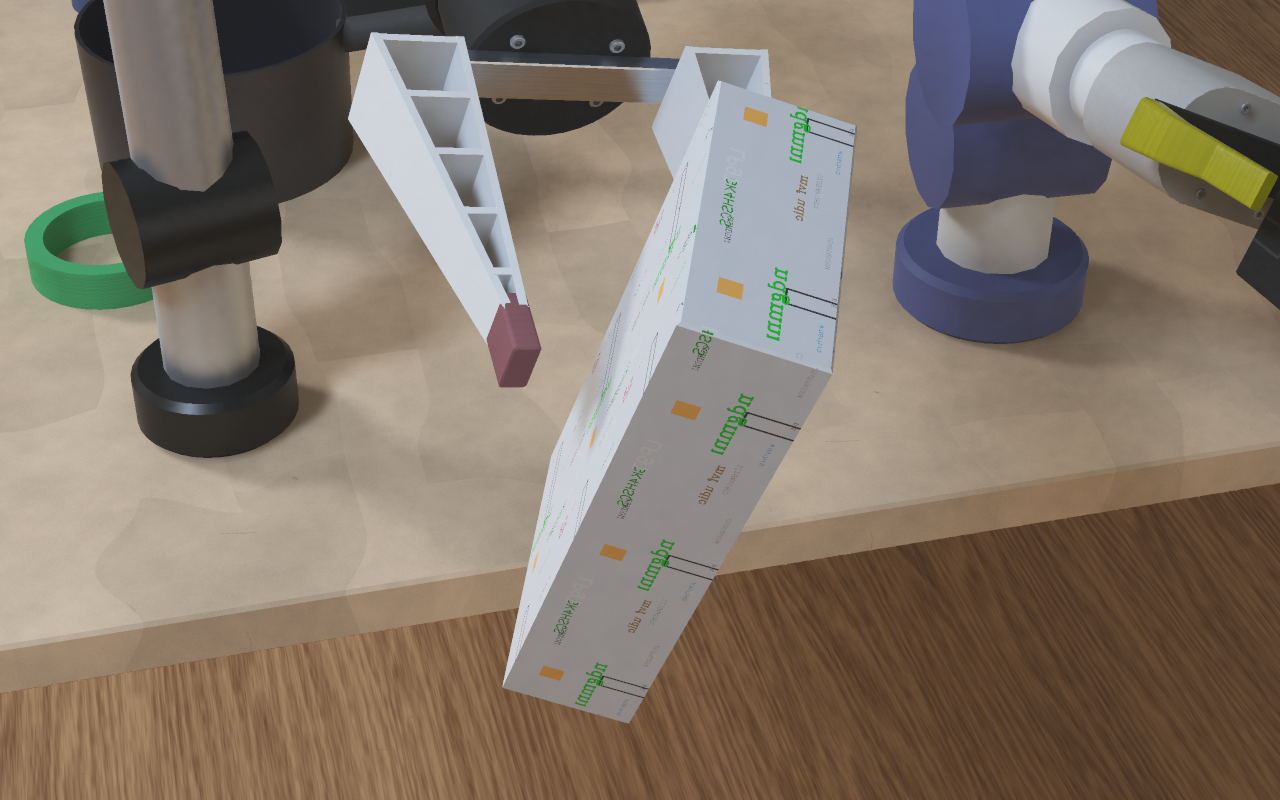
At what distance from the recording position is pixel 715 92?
1.860ft

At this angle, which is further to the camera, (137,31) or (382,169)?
(137,31)

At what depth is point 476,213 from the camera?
2.023ft

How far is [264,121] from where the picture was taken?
1.292 metres

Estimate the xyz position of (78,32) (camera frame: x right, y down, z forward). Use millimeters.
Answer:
(-350, -229, 1312)

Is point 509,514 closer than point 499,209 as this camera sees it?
No

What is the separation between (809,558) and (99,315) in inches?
17.44

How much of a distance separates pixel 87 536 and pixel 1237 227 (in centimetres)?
72.1

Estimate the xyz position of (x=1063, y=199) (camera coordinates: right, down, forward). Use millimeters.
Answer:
(270, -128, 1341)

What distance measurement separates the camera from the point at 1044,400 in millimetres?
1162

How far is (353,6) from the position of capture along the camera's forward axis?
1.538 metres

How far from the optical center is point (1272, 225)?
2.731ft

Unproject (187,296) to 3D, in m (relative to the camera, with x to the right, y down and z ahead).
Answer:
(-0.230, -0.053, 1.072)

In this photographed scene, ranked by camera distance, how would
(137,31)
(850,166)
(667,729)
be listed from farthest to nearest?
(667,729)
(137,31)
(850,166)

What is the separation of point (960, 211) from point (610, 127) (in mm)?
310

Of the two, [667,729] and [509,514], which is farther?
[667,729]

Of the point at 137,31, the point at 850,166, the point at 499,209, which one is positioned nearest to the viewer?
the point at 850,166

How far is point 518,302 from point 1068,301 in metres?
0.663

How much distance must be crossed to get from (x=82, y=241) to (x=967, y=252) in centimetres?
53.6

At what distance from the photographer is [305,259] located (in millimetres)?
1276

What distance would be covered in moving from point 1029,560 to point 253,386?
42.77 inches

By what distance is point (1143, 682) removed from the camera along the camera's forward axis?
187.7 centimetres

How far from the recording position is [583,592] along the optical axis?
0.595 m
